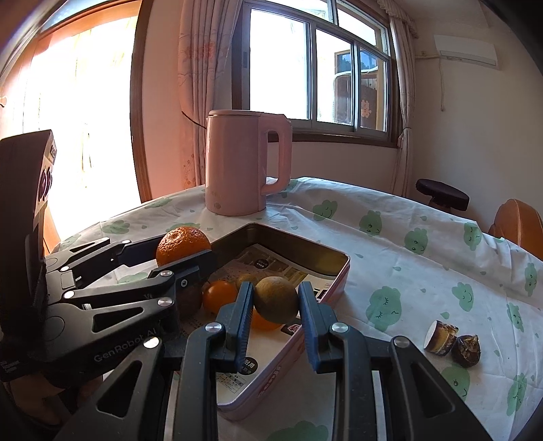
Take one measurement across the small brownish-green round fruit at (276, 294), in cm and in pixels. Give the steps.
Actual span ≈ 2.7 cm
Edge pixels: (276, 276), (276, 323)
Apparent span = 323 − 276 = 47 px
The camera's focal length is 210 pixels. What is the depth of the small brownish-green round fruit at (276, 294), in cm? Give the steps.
Distance from the camera = focal length × actual span / apparent span = 210 × 2.7 / 47 = 12.1 cm
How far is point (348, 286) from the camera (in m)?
0.240
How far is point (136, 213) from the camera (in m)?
0.377
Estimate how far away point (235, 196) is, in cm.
40.7
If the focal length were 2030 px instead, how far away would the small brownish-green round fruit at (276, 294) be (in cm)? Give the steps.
Distance from the camera = focal length × actual span / apparent span = 2030 × 2.7 / 47 = 116.6 cm
